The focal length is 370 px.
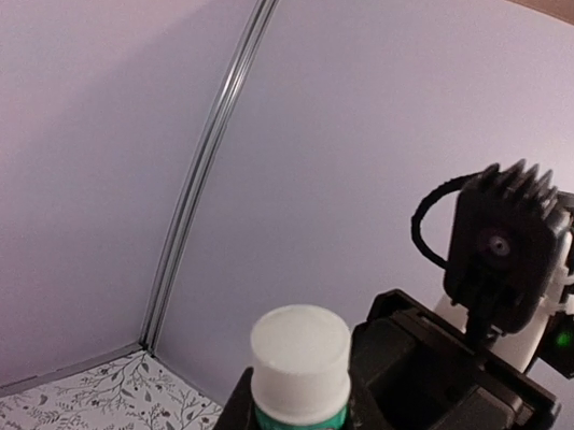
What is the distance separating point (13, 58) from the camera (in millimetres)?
322

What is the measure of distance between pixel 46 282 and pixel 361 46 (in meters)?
0.675

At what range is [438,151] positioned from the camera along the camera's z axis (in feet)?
1.864

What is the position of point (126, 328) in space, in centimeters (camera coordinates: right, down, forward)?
(-34.7, 24.8, 72.1)

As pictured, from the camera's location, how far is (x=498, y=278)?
0.342ft

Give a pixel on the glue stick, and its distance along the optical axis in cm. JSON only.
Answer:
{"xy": [299, 356], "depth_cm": 5.8}

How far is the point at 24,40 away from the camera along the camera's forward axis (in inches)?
12.72

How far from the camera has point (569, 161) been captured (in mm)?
481

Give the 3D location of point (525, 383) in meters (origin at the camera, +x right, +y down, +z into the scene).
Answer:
(0.094, 0.069, 0.116)

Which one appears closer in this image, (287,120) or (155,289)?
(287,120)

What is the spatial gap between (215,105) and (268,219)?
0.253 meters

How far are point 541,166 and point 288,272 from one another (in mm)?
483

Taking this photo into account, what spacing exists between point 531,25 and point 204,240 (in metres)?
0.761

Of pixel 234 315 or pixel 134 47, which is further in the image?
pixel 234 315

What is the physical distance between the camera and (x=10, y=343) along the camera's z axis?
1.470 ft

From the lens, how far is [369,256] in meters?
0.612

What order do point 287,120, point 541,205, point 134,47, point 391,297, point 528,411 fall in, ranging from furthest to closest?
1. point 287,120
2. point 134,47
3. point 391,297
4. point 528,411
5. point 541,205

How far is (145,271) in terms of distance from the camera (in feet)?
2.351
